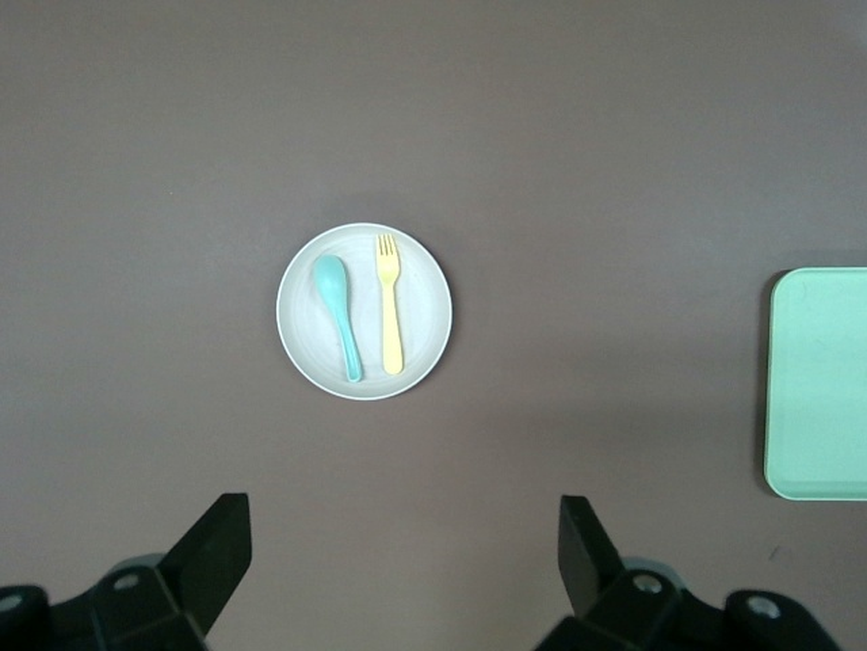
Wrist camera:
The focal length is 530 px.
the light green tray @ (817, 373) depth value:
59 centimetres
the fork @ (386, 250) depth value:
60 centimetres
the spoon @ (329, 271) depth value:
60 centimetres
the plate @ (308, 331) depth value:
61 centimetres
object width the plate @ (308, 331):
20 centimetres
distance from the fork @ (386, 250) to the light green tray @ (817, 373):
51 centimetres
